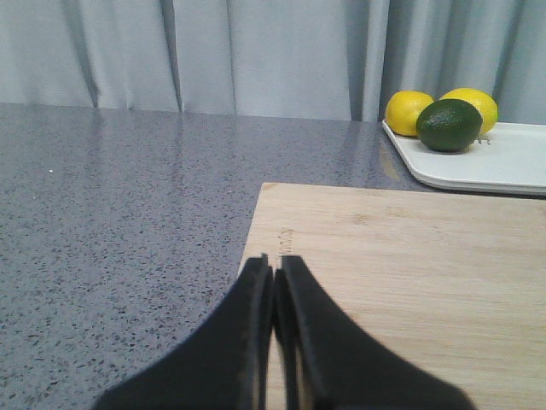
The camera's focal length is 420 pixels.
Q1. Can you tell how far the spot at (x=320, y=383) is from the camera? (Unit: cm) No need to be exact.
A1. ~6 centimeters

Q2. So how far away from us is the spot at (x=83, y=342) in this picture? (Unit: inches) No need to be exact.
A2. ~8 inches

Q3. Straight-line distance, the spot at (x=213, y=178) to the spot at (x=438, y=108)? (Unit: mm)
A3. ~289 millimeters

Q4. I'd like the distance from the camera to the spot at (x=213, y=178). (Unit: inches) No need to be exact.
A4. ~17 inches

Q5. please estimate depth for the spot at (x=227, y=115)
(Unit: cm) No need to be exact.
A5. ~69 centimeters

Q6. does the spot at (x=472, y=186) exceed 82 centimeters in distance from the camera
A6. No

